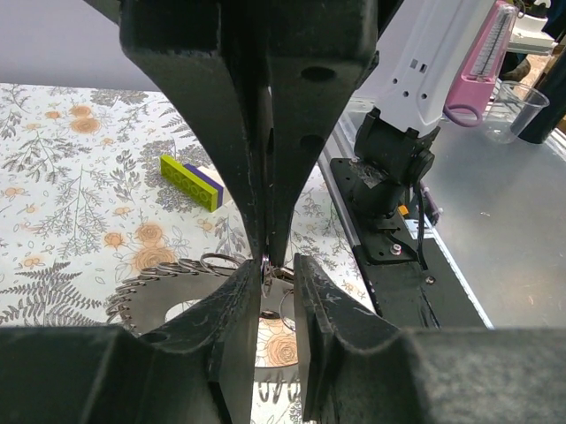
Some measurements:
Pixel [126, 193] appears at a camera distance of 18.8 inches.
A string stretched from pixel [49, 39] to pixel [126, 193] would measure 12.7 inches.
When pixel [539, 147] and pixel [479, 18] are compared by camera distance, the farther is pixel [539, 147].
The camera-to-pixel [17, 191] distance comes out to 17.7 inches.
